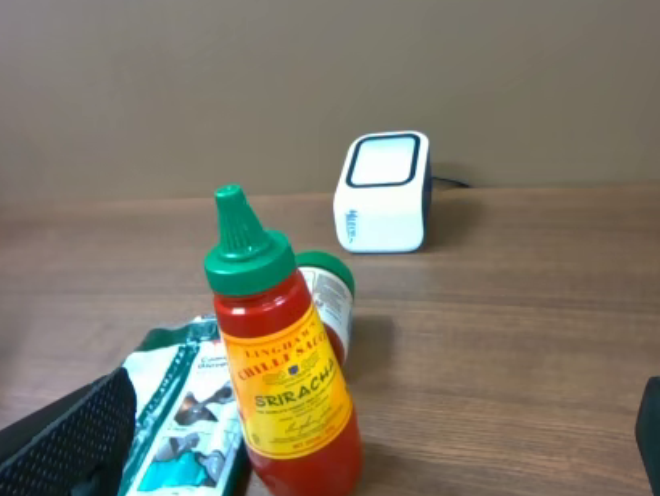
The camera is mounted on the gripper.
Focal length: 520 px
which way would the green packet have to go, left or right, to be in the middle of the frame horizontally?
right

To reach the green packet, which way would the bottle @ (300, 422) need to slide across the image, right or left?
left

